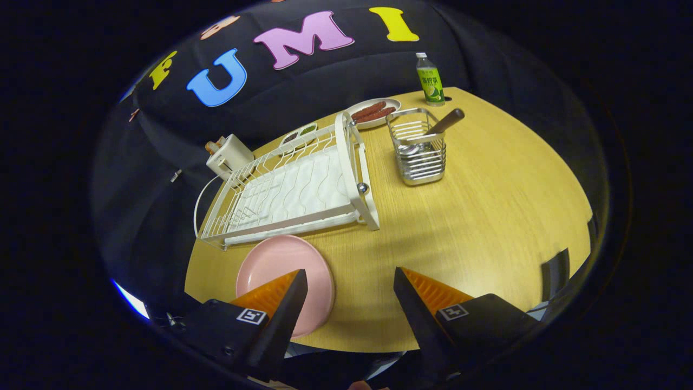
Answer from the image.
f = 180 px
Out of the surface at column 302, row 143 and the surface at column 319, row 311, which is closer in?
The surface at column 319, row 311
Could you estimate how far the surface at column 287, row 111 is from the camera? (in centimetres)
65.0 cm
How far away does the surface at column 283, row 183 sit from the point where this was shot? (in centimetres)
41.5 cm
